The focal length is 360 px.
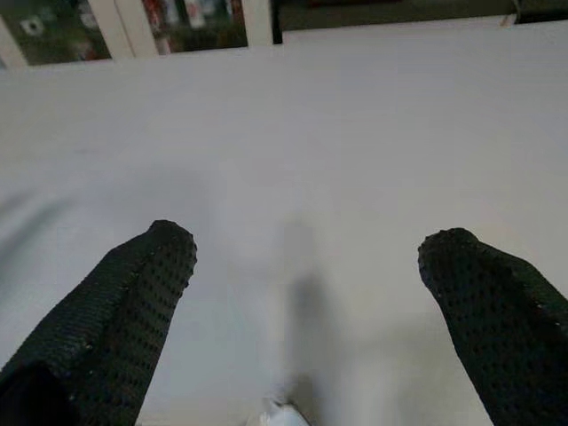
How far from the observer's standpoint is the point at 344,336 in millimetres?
167

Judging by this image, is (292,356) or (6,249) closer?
(292,356)

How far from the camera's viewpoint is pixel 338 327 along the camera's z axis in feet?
0.56

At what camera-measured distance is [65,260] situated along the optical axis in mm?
219

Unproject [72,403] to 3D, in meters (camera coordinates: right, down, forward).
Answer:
(-0.032, 0.030, 0.054)

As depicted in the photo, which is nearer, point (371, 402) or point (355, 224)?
point (371, 402)

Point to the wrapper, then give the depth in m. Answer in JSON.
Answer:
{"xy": [276, 412], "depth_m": 0.148}

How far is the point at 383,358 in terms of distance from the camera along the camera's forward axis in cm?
15.6

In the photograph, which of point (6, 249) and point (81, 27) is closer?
point (6, 249)

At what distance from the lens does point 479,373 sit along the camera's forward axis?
7.8 cm

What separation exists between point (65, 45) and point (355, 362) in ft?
3.51

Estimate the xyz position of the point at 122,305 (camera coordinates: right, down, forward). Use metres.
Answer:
(-0.029, 0.018, 0.065)

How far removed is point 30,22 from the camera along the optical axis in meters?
0.87

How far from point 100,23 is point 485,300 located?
0.99m

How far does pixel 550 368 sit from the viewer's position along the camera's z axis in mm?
59

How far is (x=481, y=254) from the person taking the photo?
0.08 m

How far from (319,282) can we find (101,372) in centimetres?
13.8

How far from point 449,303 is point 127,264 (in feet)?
0.25
